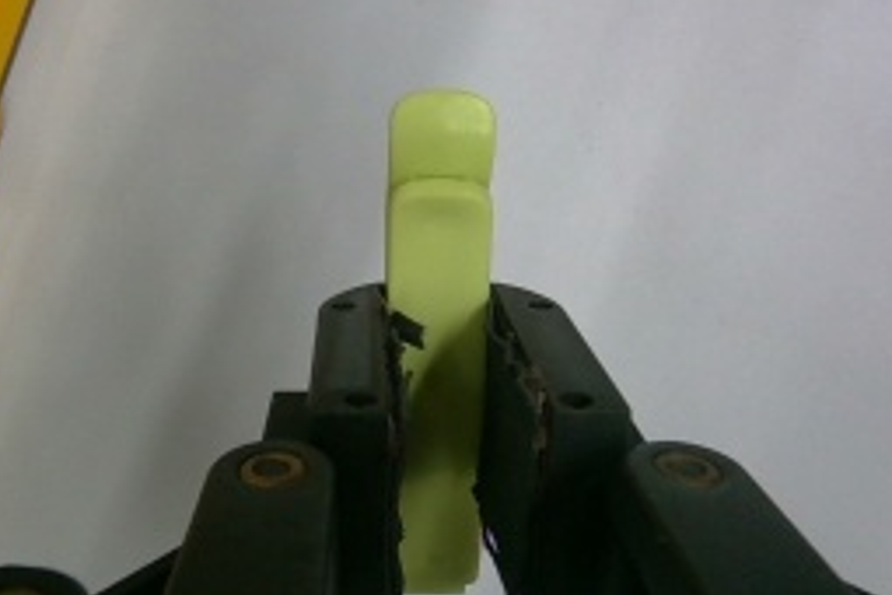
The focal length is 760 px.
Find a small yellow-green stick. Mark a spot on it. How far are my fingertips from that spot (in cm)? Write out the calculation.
Where the fingertips would meet: pixel (428, 376), depth: about 11.4 cm
Small yellow-green stick: pixel (442, 131), depth: about 8.0 cm
Ahead = object depth - fingertip depth = 8.0 - 11.4 = -3.4 cm
Right of the fingertips: about -0.1 cm
Down from the fingertips: about -2.8 cm
Distance = sqrt(ahead^2 + right^2 + down^2) = sqrt((-3.4)^2 + (-0.1)^2 + (-2.8)^2) = 4.4 cm
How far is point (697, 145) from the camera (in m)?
0.224
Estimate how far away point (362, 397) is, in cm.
7.8
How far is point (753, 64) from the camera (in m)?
0.223
